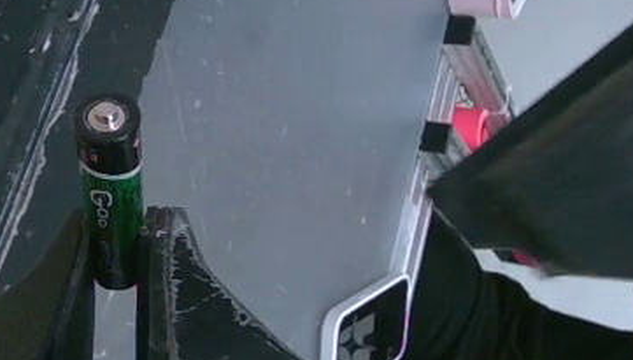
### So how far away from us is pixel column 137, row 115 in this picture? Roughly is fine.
11 cm

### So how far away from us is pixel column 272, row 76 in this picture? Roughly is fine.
47 cm

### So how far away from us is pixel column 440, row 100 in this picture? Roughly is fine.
77 cm

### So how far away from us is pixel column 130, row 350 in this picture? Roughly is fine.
37 cm

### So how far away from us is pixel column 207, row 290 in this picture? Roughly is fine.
10 cm

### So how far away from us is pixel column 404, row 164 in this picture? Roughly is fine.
70 cm

